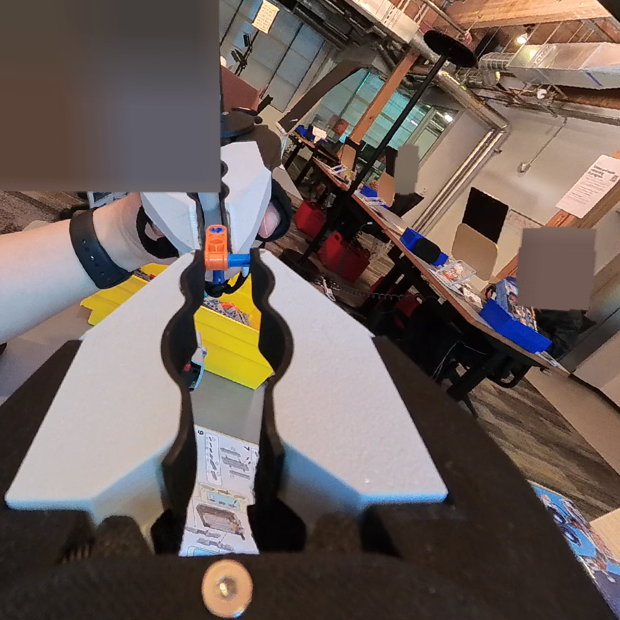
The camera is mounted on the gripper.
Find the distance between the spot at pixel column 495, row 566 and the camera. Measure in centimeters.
Around 6.3 centimeters.

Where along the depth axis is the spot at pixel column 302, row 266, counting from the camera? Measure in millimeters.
Around 3548 millimeters.

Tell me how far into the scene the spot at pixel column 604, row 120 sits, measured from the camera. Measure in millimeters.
Around 5611 millimeters.

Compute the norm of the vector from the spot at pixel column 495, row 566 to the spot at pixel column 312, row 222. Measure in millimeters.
Around 4903 millimeters.

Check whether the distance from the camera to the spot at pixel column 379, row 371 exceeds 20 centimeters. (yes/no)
No.

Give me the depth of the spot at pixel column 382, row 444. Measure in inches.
Around 3.0 inches.

